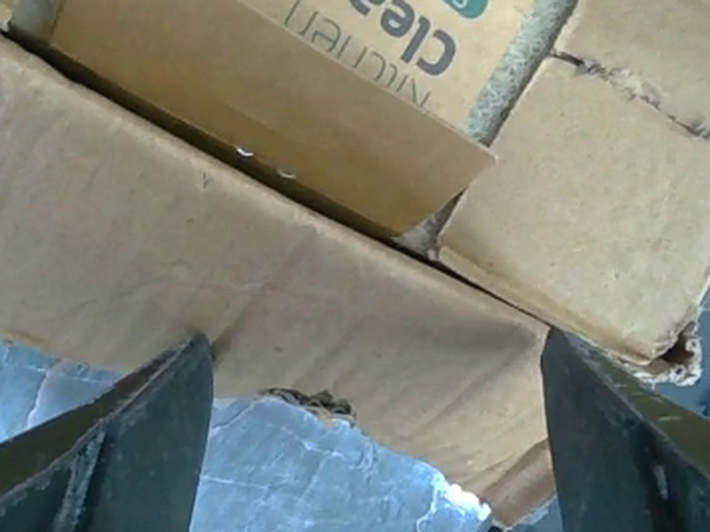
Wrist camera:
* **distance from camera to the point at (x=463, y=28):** 0.154 metres.
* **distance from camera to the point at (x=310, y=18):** 0.144 metres.
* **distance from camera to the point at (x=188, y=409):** 0.134 metres.
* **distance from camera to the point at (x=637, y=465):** 0.093 metres.
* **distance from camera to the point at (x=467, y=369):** 0.161 metres.
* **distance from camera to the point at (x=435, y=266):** 0.163 metres.
